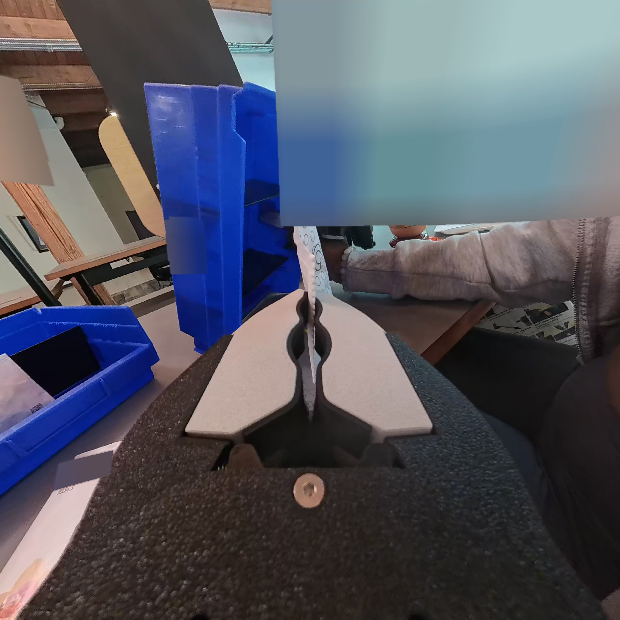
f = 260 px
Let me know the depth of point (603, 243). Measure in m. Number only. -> 0.237
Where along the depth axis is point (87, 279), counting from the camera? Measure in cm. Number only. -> 152.6
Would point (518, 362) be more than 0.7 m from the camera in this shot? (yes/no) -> no
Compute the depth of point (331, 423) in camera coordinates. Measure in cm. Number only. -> 7.1
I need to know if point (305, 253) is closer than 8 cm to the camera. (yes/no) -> no
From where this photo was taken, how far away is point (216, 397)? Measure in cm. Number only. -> 7.3
